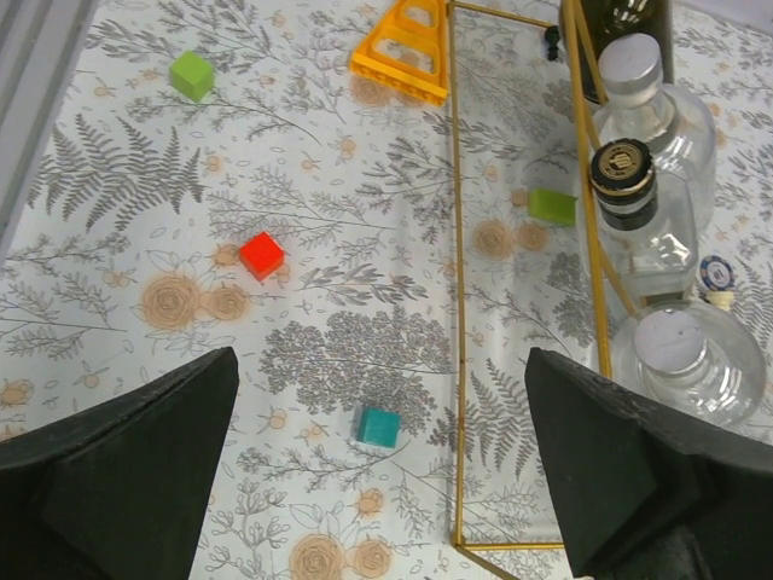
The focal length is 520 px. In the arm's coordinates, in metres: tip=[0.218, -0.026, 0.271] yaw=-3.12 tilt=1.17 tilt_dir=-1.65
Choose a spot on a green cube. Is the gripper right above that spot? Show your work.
Green cube: pixel (191, 69)
Where the gripper would land: (299, 415)
Offset right in the picture: about -0.105 m
Offset up in the picture: about 0.272 m
Picture right, in the arm's axes = (cos(yaw), sin(yaw)) = (cos(-3.12), sin(-3.12)) = (-1.000, -0.022)
Picture up, in the arm's axes = (-sin(yaw), cos(yaw)) = (0.022, -1.000)
Move = offset right * picture right + offset up * picture up = -0.105 * (-1.000, -0.022) + 0.272 * (0.022, -1.000) = (0.111, -0.270) m
Target = tip + move = (0.218, -0.026) + (0.111, -0.270) = (0.329, -0.296) m
Distance to move = sqrt(0.111^2 + (-0.270)^2) = 0.292 m
Lined up (within 0.02 m)? 0.292 >= 0.02, so no
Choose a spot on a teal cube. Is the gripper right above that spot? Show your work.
Teal cube: pixel (379, 422)
Where the gripper would land: (299, 415)
Offset right in the picture: about 0.057 m
Offset up in the picture: about -0.005 m
Picture right, in the arm's axes = (cos(yaw), sin(yaw)) = (cos(-3.12), sin(-3.12)) = (-1.000, -0.022)
Picture up, in the arm's axes = (-sin(yaw), cos(yaw)) = (0.022, -1.000)
Move = offset right * picture right + offset up * picture up = 0.057 * (-1.000, -0.022) + (-0.005) * (0.022, -1.000) = (-0.057, 0.004) m
Target = tip + move = (0.218, -0.026) + (-0.057, 0.004) = (0.161, -0.022) m
Distance to move = sqrt((-0.057)^2 + 0.004^2) = 0.057 m
Lined up (within 0.02 m)? 0.057 >= 0.02, so no
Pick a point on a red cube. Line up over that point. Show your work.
Red cube: pixel (262, 256)
Where the gripper would land: (299, 415)
Offset right in the picture: about -0.036 m
Offset up in the picture: about 0.116 m
Picture right, in the arm's axes = (cos(yaw), sin(yaw)) = (cos(-3.12), sin(-3.12)) = (-1.000, -0.022)
Picture up, in the arm's axes = (-sin(yaw), cos(yaw)) = (0.022, -1.000)
Move = offset right * picture right + offset up * picture up = -0.036 * (-1.000, -0.022) + 0.116 * (0.022, -1.000) = (0.039, -0.115) m
Target = tip + move = (0.218, -0.026) + (0.039, -0.115) = (0.257, -0.141) m
Distance to move = sqrt(0.039^2 + (-0.115)^2) = 0.121 m
Lined up already (within 0.02 m)? 0.121 >= 0.02, so no
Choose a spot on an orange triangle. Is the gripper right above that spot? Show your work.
Orange triangle: pixel (425, 85)
Where the gripper would land: (299, 415)
Offset right in the picture: about 0.100 m
Offset up in the picture: about 0.303 m
Picture right, in the arm's axes = (cos(yaw), sin(yaw)) = (cos(-3.12), sin(-3.12)) = (-1.000, -0.022)
Picture up, in the arm's axes = (-sin(yaw), cos(yaw)) = (0.022, -1.000)
Move = offset right * picture right + offset up * picture up = 0.100 * (-1.000, -0.022) + 0.303 * (0.022, -1.000) = (-0.093, -0.305) m
Target = tip + move = (0.218, -0.026) + (-0.093, -0.305) = (0.125, -0.331) m
Distance to move = sqrt((-0.093)^2 + (-0.305)^2) = 0.319 m
Lined up (within 0.02 m)? 0.319 >= 0.02, so no
